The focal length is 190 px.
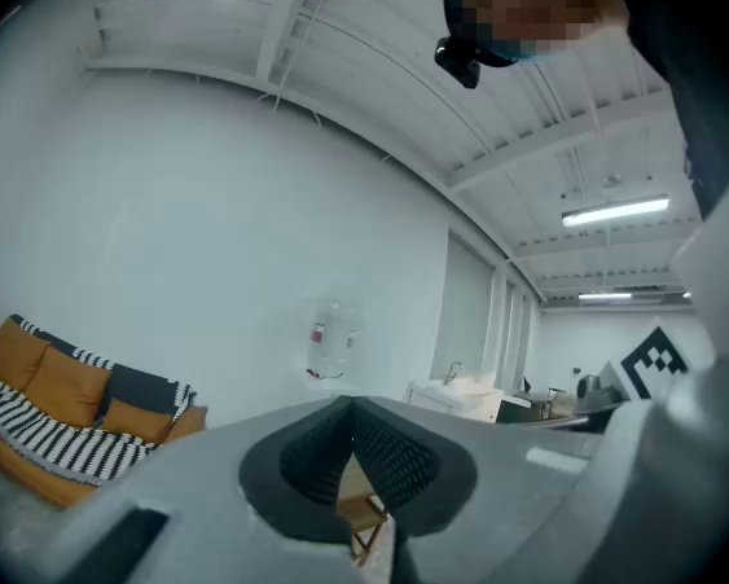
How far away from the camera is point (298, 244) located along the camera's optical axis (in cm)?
120.5

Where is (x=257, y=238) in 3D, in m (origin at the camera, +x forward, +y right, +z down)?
(1.069, -0.644, -0.328)

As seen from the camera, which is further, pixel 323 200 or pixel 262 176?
pixel 323 200

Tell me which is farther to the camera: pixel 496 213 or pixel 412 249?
pixel 496 213

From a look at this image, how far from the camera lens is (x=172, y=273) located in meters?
0.800

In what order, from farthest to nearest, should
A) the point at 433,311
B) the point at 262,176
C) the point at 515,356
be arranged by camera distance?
1. the point at 515,356
2. the point at 433,311
3. the point at 262,176

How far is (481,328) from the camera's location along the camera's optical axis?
2779 mm

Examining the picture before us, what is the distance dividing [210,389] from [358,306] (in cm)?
100.2

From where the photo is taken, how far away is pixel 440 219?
2.088 meters

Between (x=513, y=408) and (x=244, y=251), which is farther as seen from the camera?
(x=513, y=408)

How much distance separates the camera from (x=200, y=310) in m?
0.872

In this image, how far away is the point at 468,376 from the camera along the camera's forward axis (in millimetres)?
2500

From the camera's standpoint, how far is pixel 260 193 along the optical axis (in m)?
1.093

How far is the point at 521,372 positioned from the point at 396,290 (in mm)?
4170

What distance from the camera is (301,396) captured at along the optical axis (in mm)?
931

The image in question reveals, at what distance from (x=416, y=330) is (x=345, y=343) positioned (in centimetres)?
87.9

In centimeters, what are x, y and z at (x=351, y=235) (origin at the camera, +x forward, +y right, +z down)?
(142.7, -9.4, -42.5)

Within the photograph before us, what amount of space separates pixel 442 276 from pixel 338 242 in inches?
46.85

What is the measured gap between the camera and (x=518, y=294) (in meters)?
3.676

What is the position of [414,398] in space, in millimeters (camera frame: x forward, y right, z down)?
(1572, 456, 933)

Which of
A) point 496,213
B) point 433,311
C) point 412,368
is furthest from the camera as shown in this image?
point 496,213

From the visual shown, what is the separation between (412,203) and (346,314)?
137.9 cm

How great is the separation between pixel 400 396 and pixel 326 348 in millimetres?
981
